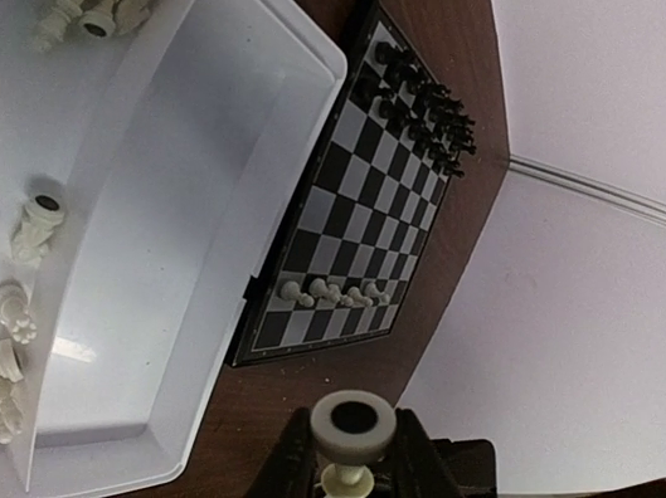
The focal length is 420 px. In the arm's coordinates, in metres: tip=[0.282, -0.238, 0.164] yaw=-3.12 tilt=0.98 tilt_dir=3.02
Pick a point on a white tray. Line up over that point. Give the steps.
White tray: at (175, 130)
Spot straight below the gripper: (79, 226)
Error right in the picture ~ 0.063 m
Error up in the picture ~ 0.026 m
Picture right, in the arm's axes = (cos(yaw), sin(yaw)) = (cos(-3.12), sin(-3.12)) = (-1.000, -0.022)
Picture up, in the arm's axes = (-sin(yaw), cos(yaw)) = (0.022, -1.000)
Move = error right * picture right + error up * picture up = 0.063 * (-1.000, -0.022) + 0.026 * (0.022, -1.000) = (-0.062, -0.027) m
Target = tip + move = (0.282, -0.238) + (-0.062, -0.027) = (0.220, -0.265) m
Length of the move = sqrt((-0.062)**2 + (-0.027)**2) = 0.068 m
Already lined up (within 0.02 m)? 0.068 >= 0.02, so no
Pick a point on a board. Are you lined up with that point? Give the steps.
Board: at (356, 224)
Spot straight below the gripper: (79, 226)
Error right in the picture ~ 0.205 m
Error up in the picture ~ -0.101 m
Picture right, in the arm's axes = (cos(yaw), sin(yaw)) = (cos(-3.12), sin(-3.12)) = (-1.000, -0.022)
Picture up, in the arm's axes = (-sin(yaw), cos(yaw)) = (0.022, -1.000)
Move = error right * picture right + error up * picture up = 0.205 * (-1.000, -0.022) + (-0.101) * (0.022, -1.000) = (-0.207, 0.096) m
Target = tip + move = (0.282, -0.238) + (-0.207, 0.096) = (0.075, -0.142) m
Length of the move = sqrt((-0.207)**2 + 0.096**2) = 0.228 m
Lined up (within 0.02 m)? 0.228 >= 0.02, so no
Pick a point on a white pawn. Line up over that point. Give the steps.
White pawn: at (290, 293)
Spot straight below the gripper: (79, 226)
Error right in the picture ~ 0.117 m
Error up in the picture ~ -0.114 m
Picture right, in the arm's axes = (cos(yaw), sin(yaw)) = (cos(-3.12), sin(-3.12)) = (-1.000, -0.022)
Picture up, in the arm's axes = (-sin(yaw), cos(yaw)) = (0.022, -1.000)
Move = error right * picture right + error up * picture up = 0.117 * (-1.000, -0.022) + (-0.114) * (0.022, -1.000) = (-0.120, 0.111) m
Target = tip + move = (0.282, -0.238) + (-0.120, 0.111) = (0.162, -0.127) m
Length of the move = sqrt((-0.120)**2 + 0.111**2) = 0.163 m
Already lined up (within 0.02 m)? 0.163 >= 0.02, so no
